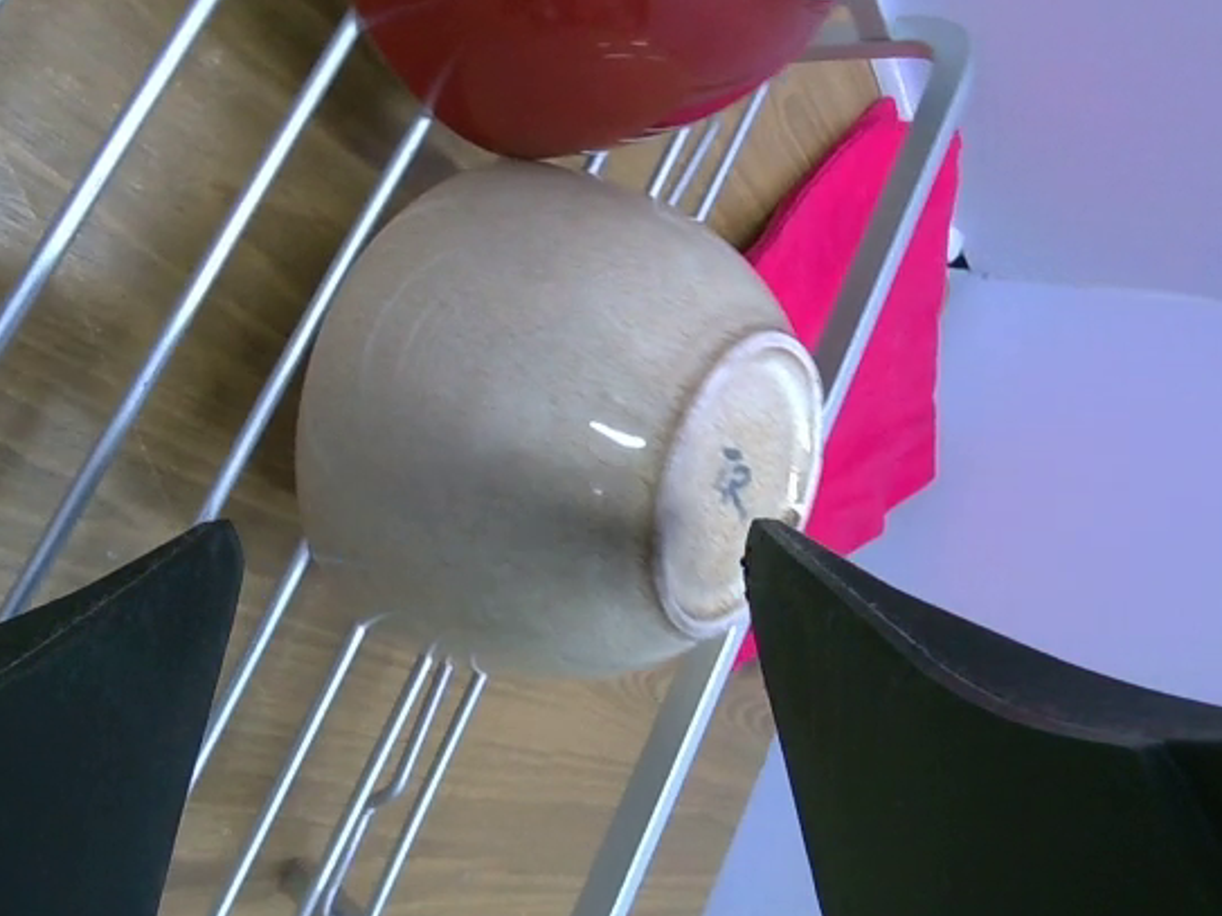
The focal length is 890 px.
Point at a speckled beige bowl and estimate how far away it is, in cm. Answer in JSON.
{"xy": [559, 394], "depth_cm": 14.7}
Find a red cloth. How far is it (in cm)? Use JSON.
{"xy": [881, 458], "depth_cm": 48.0}
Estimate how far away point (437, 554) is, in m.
0.16
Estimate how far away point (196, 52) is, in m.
0.18
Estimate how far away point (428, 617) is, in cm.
16.8
